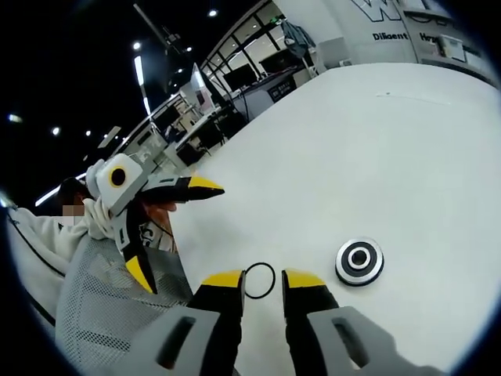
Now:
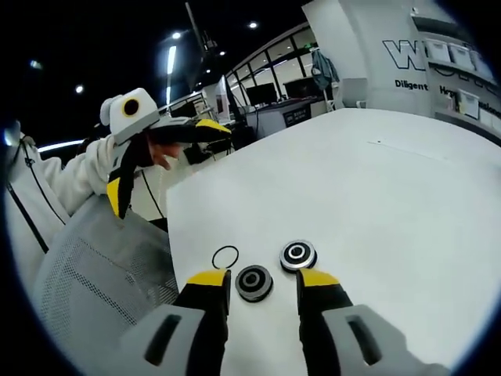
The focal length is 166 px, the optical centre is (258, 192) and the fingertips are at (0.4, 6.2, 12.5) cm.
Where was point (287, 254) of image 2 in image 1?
[346, 263]
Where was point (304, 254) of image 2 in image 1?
[369, 258]
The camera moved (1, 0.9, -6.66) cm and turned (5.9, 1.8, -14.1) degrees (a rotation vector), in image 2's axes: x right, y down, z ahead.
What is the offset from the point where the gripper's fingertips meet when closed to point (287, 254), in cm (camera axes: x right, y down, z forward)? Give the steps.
Match in image 1: (346, 263)
Lens distortion: too large to triangulate
Estimated depth ≈ 18.3 cm
Right of the camera ≈ 3.4 cm
Down from the camera ≈ 7.3 cm
Offset = (right, down, depth) − fingertips = (3.4, 7.3, 18.3) − (0.4, 6.2, 12.5) = (3.0, 1.1, 5.8) cm
Between the fingers? no
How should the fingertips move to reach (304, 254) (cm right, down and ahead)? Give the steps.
Match in image 1: (369, 258)
Lens distortion: too large to triangulate
Estimated depth ≈ 17.5 cm
Right of the camera ≈ 5.3 cm
Down from the camera ≈ 7.1 cm
Offset = (right, down, depth) − fingertips = (5.3, 7.1, 17.5) − (0.4, 6.2, 12.5) = (4.9, 0.9, 5.0) cm
Between the fingers? no
